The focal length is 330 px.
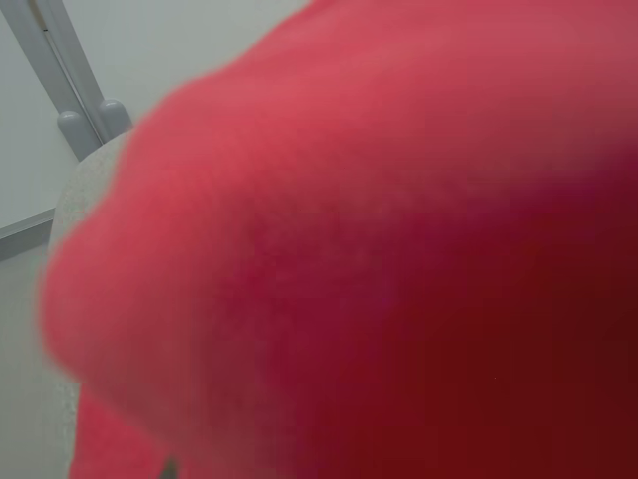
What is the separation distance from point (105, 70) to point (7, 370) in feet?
1.605

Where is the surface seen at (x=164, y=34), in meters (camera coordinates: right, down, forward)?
(-0.250, -0.333, 0.500)

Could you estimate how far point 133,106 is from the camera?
53.9 centimetres

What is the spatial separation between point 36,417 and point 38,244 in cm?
35.0

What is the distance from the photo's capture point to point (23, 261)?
576 millimetres

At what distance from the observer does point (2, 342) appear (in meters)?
0.473

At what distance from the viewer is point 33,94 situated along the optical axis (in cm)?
45.0

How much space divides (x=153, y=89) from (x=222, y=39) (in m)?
0.151

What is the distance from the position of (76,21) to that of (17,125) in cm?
18.5

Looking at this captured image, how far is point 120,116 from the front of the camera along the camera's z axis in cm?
52.8

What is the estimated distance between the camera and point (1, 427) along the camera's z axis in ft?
1.301

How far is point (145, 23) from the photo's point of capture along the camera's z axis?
18.77 inches

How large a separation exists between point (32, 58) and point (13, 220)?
0.289m

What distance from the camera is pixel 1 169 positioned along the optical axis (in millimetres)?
481

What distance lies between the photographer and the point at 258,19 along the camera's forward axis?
22.41 inches

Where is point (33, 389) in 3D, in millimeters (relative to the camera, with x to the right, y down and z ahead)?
(-414, 219, 431)

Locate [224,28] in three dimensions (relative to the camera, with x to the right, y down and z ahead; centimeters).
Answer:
(-16.3, -36.7, 54.7)

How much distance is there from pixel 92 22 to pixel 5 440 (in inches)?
23.49
